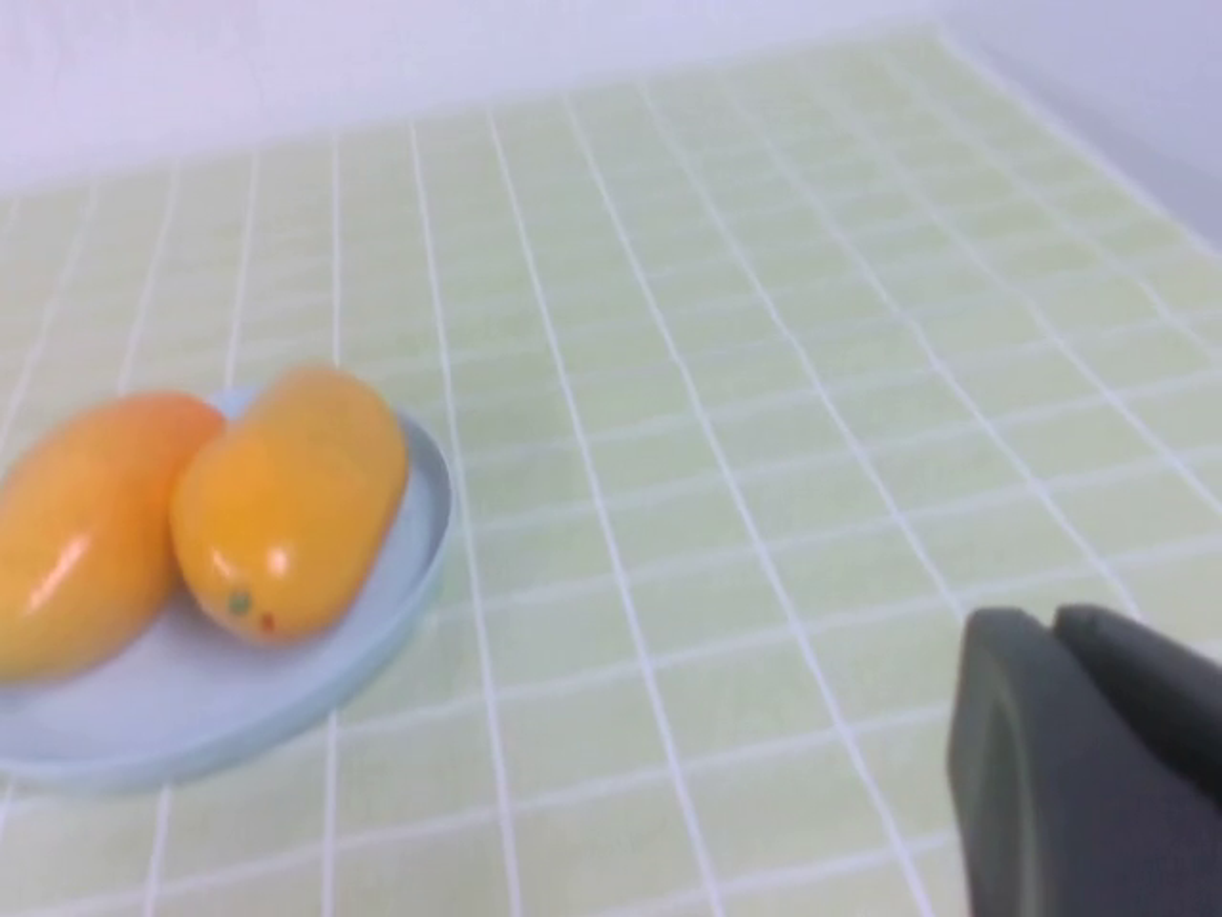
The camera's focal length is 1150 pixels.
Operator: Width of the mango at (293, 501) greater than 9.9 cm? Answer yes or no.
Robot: No
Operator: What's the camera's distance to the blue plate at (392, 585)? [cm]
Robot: About 40.5 cm
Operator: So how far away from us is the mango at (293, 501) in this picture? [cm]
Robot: About 36.4 cm
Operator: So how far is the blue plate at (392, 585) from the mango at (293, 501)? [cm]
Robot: About 5.6 cm
